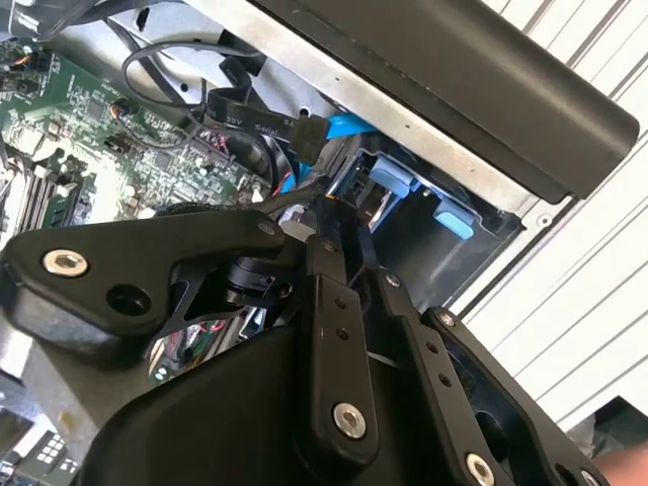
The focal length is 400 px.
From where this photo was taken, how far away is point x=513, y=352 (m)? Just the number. 0.370
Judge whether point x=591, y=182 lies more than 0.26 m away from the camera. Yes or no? no
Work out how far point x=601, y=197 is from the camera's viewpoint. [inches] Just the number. 11.8
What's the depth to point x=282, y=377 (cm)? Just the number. 7.7
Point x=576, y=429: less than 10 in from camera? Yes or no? no
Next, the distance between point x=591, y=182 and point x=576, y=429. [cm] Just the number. 68.6
